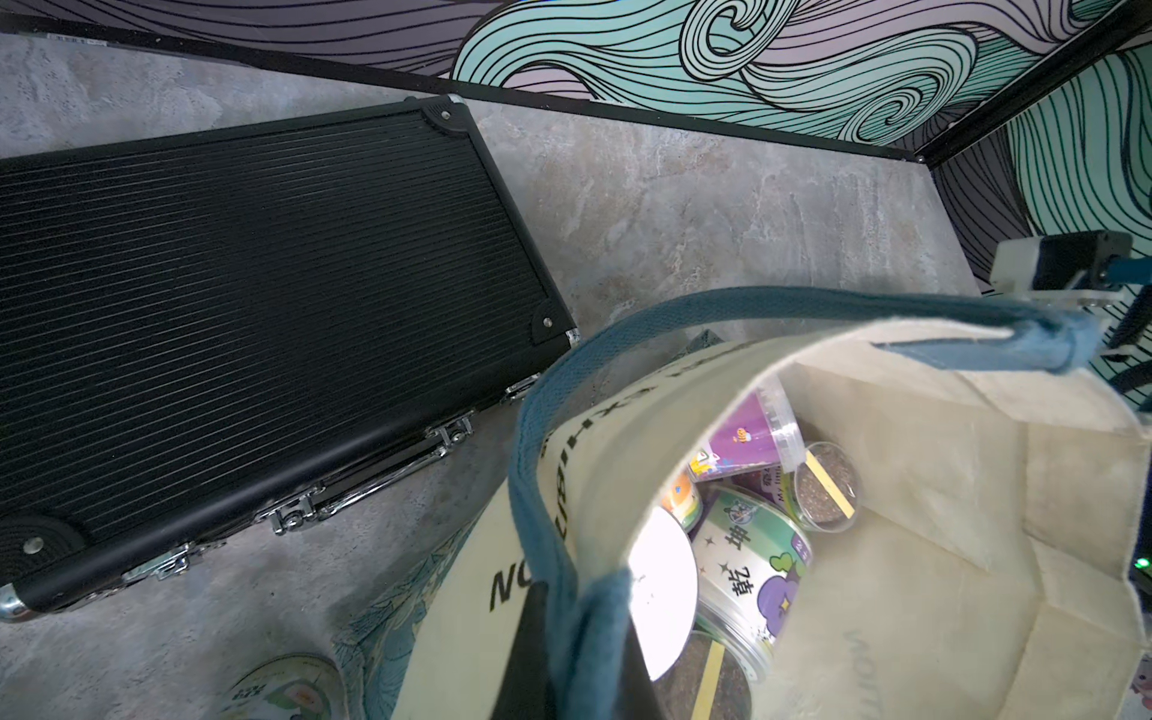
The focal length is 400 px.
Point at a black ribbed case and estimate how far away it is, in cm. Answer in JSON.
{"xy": [249, 281], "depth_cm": 22.2}
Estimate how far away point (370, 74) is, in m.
0.369
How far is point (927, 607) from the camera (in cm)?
24.7
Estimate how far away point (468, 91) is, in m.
0.403
